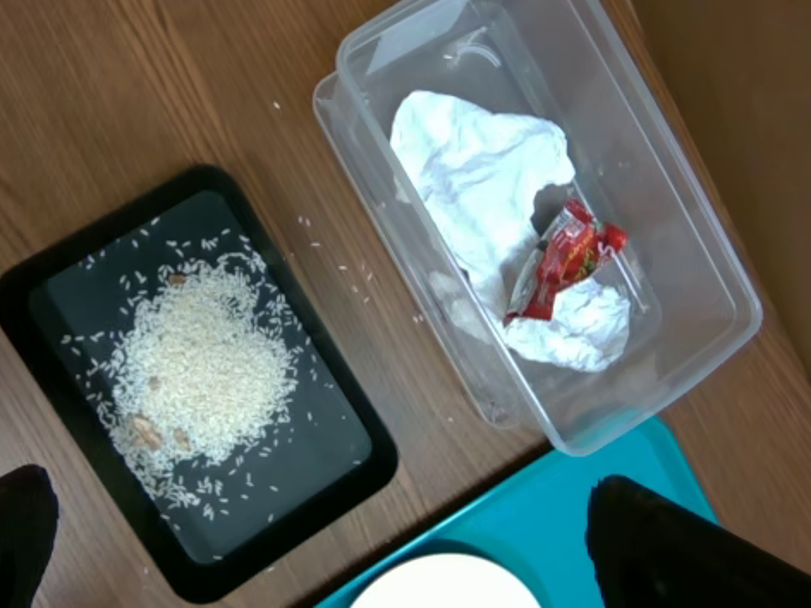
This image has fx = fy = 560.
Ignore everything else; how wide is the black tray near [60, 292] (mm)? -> 199 millimetres
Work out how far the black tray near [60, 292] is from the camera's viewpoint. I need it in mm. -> 409 millimetres
